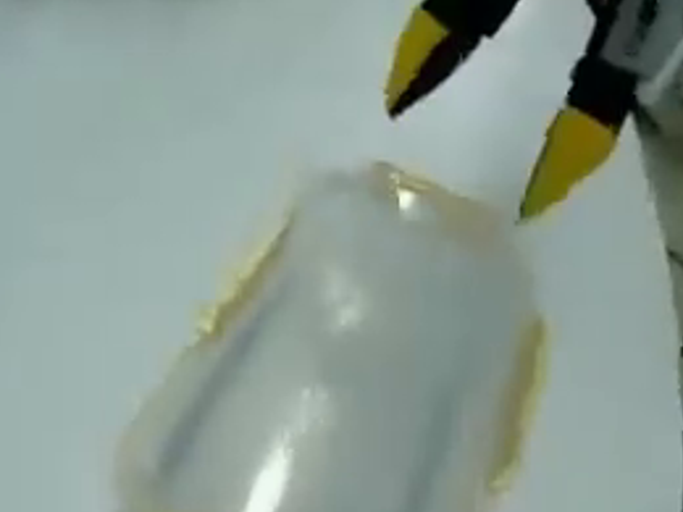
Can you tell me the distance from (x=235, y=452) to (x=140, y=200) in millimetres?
155

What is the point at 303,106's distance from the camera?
40.1 cm

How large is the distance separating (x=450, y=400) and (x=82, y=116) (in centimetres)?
28.8

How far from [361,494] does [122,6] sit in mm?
470

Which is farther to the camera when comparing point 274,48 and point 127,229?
point 274,48

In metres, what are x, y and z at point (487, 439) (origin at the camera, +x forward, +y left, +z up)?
(0.256, -0.074, -0.086)

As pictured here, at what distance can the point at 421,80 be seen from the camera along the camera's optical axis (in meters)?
0.231

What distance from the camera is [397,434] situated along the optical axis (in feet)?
0.802

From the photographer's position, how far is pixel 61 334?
23.0 cm

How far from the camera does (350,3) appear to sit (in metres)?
0.572

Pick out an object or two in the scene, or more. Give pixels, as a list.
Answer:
- clear plastic food container [337, 405]

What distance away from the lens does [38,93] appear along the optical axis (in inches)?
13.64

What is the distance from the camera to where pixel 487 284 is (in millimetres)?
327

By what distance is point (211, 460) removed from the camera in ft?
0.694

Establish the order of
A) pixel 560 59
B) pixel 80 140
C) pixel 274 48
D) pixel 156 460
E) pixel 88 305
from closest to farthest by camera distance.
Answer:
pixel 156 460
pixel 88 305
pixel 80 140
pixel 274 48
pixel 560 59

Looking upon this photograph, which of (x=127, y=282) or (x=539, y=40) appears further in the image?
(x=539, y=40)

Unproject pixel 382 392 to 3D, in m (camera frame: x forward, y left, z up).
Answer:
(0.258, -0.020, -0.064)

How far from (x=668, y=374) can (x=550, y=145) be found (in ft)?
0.755
